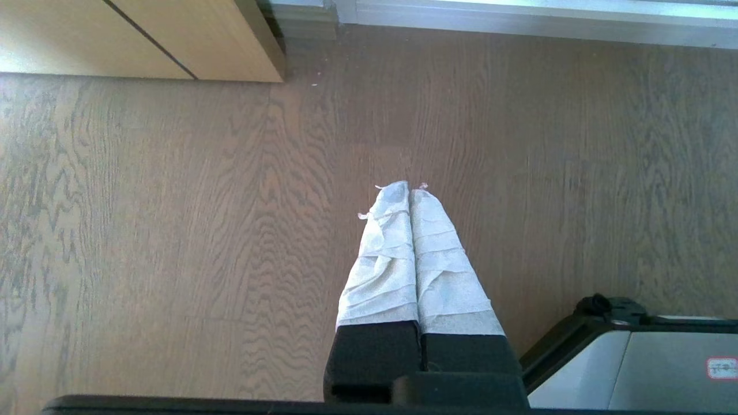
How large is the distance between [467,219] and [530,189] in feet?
0.396

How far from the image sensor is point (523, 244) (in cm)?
64.5

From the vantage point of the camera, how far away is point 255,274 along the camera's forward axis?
25.35 inches

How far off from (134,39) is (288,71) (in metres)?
0.237

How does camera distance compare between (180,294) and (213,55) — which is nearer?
(213,55)

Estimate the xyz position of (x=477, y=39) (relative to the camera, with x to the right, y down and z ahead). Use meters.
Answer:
(0.193, -0.310, 0.672)

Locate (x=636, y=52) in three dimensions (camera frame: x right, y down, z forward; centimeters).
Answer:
(47.4, -28.4, 66.3)

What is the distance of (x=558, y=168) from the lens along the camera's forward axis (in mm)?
653

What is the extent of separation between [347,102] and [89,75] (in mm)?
472

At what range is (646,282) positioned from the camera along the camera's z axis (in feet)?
2.083

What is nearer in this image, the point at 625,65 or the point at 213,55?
the point at 213,55

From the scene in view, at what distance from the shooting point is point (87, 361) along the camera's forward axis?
64.3 centimetres

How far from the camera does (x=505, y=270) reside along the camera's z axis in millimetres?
643

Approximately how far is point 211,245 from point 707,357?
67.8cm

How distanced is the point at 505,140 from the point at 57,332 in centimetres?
85.3

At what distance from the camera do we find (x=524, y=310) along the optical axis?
0.636m

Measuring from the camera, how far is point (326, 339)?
63.2 cm

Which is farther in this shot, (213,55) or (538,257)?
(538,257)

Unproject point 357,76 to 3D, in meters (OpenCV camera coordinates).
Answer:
(-0.023, -0.243, 0.671)

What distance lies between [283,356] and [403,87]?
1.676 ft

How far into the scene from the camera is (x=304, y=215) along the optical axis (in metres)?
0.652
